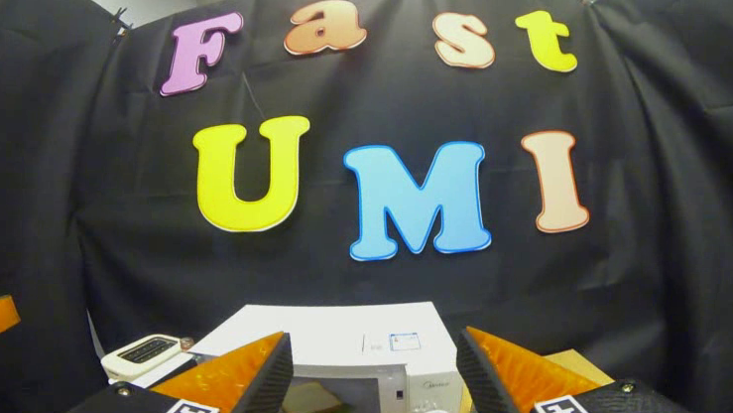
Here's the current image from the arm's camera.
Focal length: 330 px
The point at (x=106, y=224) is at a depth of 67cm.
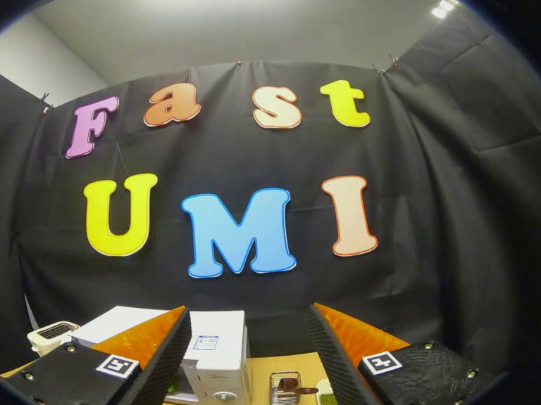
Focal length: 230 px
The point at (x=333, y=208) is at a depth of 74cm.
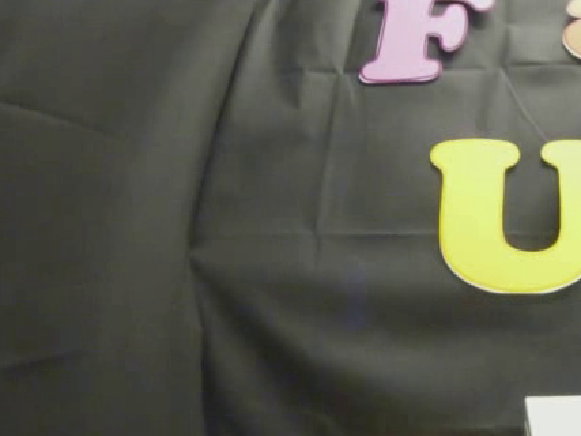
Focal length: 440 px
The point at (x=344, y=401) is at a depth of 74cm.
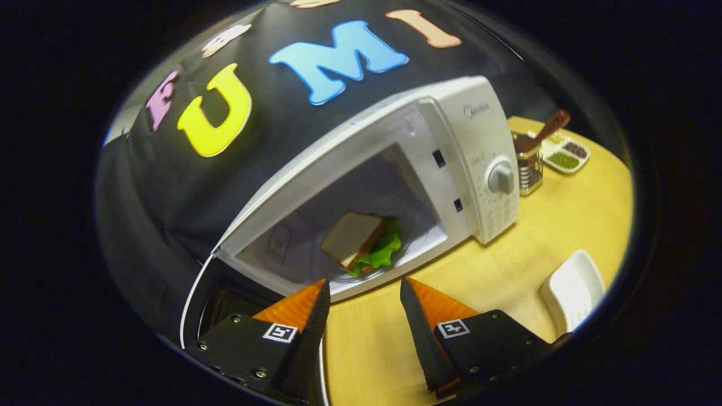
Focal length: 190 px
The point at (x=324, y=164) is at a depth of 15cm.
